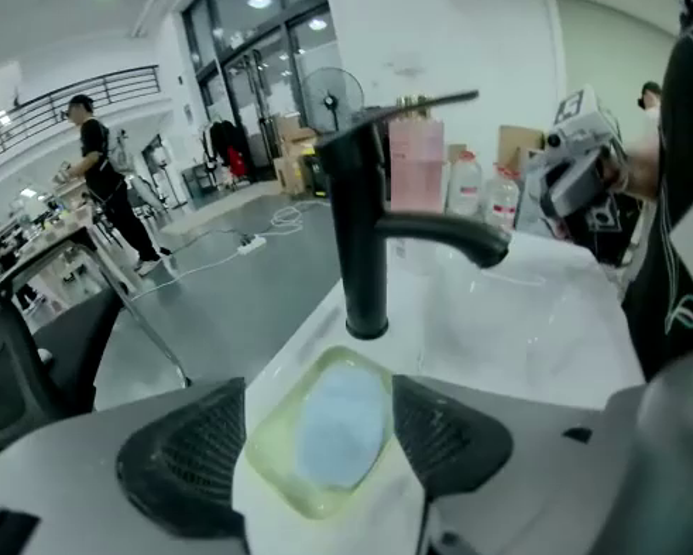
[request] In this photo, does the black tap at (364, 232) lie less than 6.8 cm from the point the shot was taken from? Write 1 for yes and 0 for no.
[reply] 0
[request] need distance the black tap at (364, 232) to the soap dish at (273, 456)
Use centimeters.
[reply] approx. 18.4 cm
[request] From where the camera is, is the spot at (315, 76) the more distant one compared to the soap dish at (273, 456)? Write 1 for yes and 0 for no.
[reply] 1
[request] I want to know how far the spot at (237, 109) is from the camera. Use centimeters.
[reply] approx. 322.7 cm
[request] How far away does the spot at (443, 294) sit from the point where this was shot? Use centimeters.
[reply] approx. 29.2 cm
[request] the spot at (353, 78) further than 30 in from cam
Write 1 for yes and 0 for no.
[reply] 1
